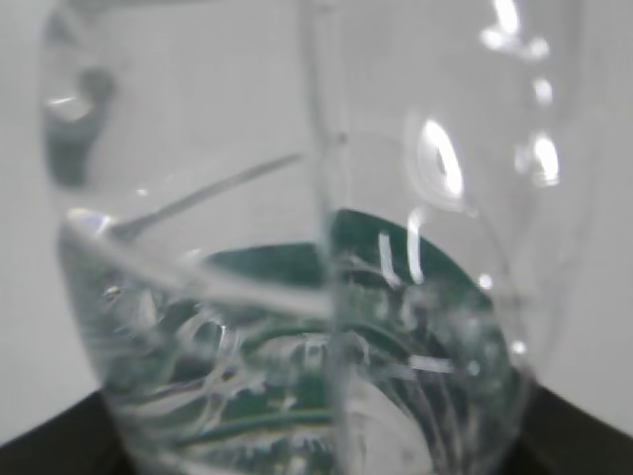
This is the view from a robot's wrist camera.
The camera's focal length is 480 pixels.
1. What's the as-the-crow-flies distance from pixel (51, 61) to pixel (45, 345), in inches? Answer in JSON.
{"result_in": 7.2}
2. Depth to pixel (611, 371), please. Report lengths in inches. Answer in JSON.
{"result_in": 11.3}
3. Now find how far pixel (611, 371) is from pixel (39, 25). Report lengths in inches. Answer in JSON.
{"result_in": 16.6}
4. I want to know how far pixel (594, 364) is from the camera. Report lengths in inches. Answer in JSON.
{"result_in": 11.3}
